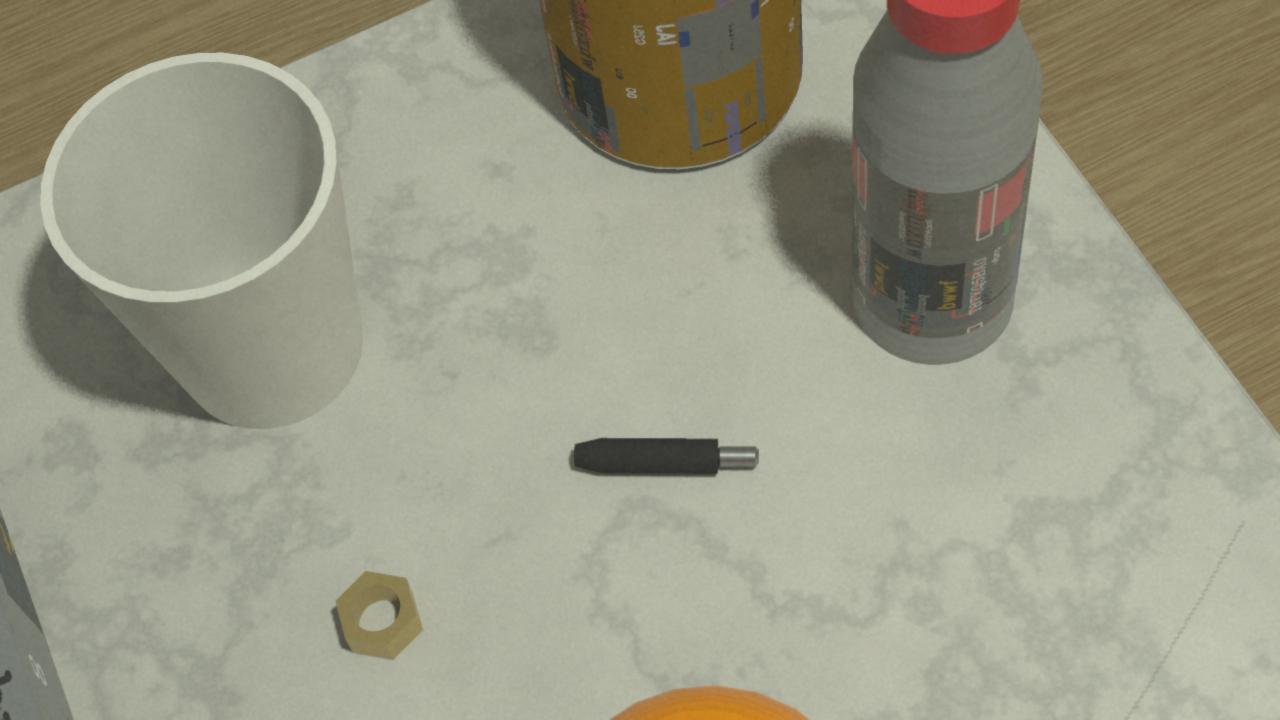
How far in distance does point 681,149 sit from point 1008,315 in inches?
4.11

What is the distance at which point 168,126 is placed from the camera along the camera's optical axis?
1.828 ft

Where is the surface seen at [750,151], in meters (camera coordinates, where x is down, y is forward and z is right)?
(-0.061, 0.621, 0.032)

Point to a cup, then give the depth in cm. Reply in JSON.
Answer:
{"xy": [207, 214], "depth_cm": 58.6}

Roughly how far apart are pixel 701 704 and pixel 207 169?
20.9cm

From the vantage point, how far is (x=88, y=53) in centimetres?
143.4

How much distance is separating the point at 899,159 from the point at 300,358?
0.168 m

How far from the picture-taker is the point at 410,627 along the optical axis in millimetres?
549

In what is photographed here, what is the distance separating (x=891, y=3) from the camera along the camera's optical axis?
473 millimetres

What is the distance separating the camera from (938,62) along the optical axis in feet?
1.567

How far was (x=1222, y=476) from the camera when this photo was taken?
0.558 metres

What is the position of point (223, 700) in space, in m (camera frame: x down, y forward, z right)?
(0.089, 0.551, -0.108)

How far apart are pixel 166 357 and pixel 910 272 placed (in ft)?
0.634

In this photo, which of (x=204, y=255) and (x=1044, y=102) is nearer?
(x=204, y=255)

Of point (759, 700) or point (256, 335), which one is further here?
point (256, 335)

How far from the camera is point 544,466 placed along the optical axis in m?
0.576

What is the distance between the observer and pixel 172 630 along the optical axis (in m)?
0.562
